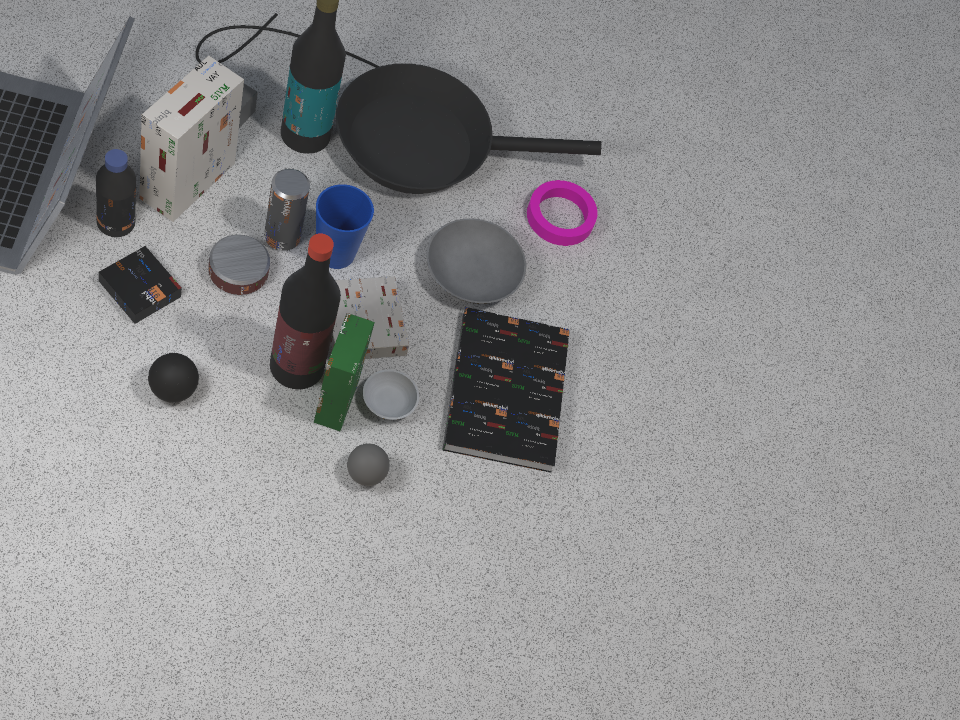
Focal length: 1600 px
Find the depth of the book at <507, 390>. Use m.
=> Approx. 2.24 m
The bottle at <116, 195> is how far from the camera in m?
=> Approx. 2.18 m
how far away is the ball at <368, 464> from the book at <507, 390>
Use m.
=> Approx. 0.25 m
Find the depth of the ball at <368, 464>. Use m.
=> Approx. 2.10 m
